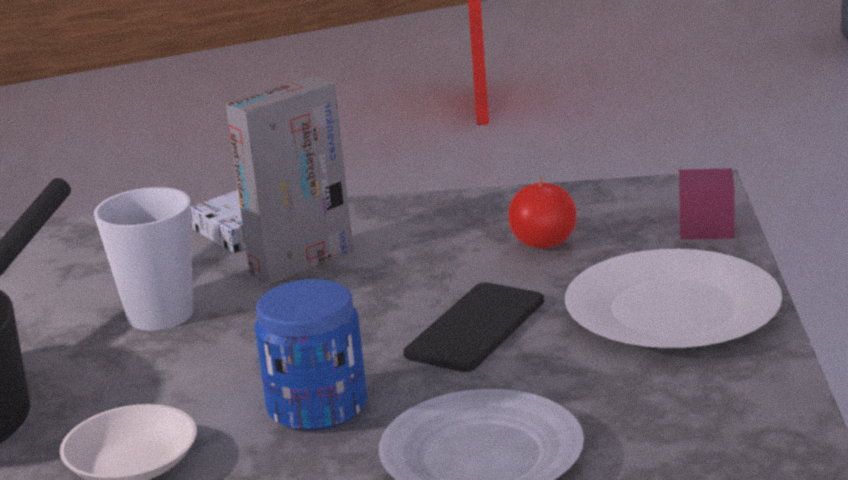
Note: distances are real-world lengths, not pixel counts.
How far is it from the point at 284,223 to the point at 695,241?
409mm

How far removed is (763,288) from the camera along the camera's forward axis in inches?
58.51

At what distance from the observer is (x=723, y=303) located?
4.875ft

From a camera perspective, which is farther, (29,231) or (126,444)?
(29,231)

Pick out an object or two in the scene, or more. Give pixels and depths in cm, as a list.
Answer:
- bowl (129, 443): 134.7 cm
- block (706, 203): 160.4 cm

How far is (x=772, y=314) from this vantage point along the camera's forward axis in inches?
56.49

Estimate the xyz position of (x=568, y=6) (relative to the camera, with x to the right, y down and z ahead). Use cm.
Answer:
(46.7, -75.5, 524.0)

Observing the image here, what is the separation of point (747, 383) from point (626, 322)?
0.476ft

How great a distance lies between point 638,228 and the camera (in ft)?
5.43

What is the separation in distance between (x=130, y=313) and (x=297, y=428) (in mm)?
272

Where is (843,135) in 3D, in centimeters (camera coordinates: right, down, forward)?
(105.5, -26.3, 407.5)

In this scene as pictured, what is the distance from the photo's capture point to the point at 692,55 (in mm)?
4713

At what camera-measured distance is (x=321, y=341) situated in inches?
51.65

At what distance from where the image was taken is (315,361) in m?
1.32

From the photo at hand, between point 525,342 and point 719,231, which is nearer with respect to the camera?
point 525,342

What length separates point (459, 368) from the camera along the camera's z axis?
1.42m

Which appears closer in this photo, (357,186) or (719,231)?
(719,231)

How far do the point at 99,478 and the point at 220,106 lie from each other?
135.36 inches
